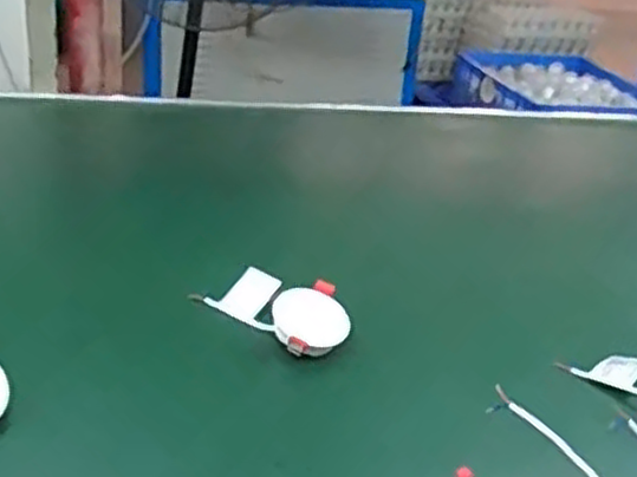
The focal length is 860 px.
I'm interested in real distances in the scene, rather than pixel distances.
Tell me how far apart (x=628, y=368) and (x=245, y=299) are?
1.217 feet

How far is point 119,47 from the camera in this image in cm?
281.3

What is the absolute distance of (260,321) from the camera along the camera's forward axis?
0.841 meters

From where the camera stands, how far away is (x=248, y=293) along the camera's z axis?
2.801ft

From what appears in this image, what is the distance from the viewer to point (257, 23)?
8.243 feet

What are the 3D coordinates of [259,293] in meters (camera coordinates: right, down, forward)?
(-0.058, 0.054, 0.853)

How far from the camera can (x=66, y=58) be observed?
273.3 centimetres

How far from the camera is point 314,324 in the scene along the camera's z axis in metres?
0.789

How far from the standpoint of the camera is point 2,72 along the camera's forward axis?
244.5 centimetres

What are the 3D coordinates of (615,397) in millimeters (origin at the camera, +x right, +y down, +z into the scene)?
(274, 147, 782)

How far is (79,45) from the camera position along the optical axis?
277.4 cm

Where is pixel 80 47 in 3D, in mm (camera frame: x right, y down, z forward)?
(-749, -603, 2768)

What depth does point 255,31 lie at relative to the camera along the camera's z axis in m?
2.512

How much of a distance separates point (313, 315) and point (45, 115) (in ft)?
2.759
